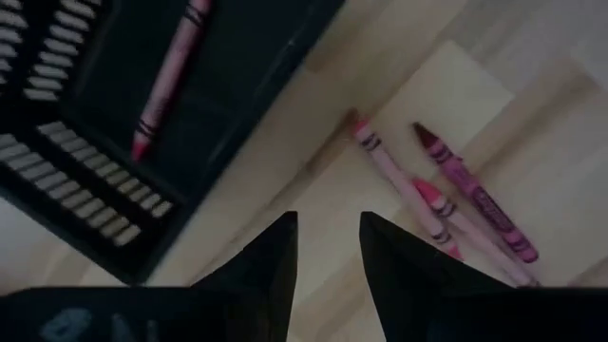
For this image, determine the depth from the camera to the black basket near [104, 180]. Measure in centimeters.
15.1 cm
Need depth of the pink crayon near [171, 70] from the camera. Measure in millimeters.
145 mm
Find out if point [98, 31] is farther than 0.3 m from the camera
no
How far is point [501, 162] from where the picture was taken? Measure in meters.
0.148 m
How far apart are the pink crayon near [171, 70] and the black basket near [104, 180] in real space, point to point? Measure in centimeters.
6.4 cm
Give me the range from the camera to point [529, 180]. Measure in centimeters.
14.8 cm
